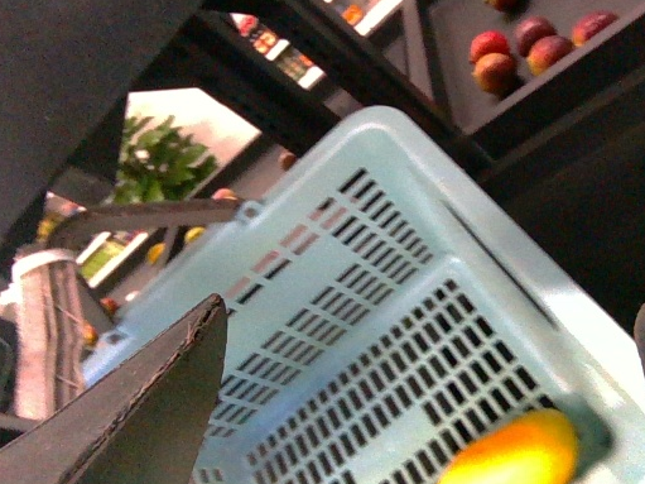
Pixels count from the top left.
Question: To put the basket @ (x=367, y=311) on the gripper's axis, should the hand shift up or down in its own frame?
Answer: down

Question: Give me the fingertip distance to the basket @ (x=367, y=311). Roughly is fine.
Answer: 40 centimetres

